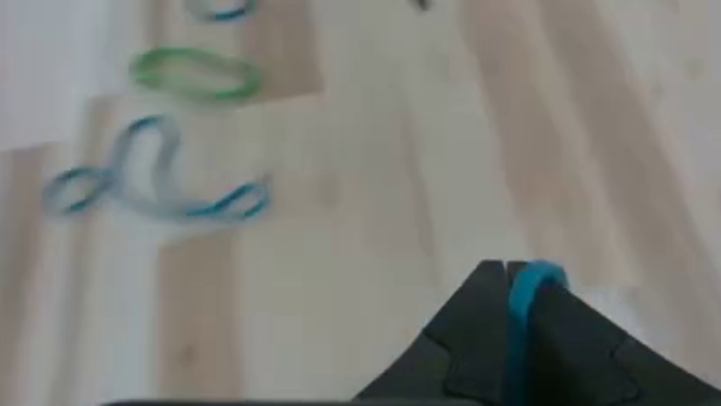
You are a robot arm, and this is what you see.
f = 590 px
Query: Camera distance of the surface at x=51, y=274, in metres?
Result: The camera is separated from the surface at x=51, y=274 by 0.310 metres.
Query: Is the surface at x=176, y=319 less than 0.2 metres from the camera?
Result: No
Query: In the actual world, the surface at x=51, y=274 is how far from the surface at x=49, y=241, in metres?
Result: The actual distance between the surface at x=51, y=274 and the surface at x=49, y=241 is close to 0.019 metres.
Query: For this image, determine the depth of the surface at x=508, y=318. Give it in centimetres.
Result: Looking through the camera, the surface at x=508, y=318 is about 8.1 centimetres away.
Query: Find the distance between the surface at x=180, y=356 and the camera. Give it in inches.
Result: Relative to the camera, the surface at x=180, y=356 sits at a depth of 11.0 inches.
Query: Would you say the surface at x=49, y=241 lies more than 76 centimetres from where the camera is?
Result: No
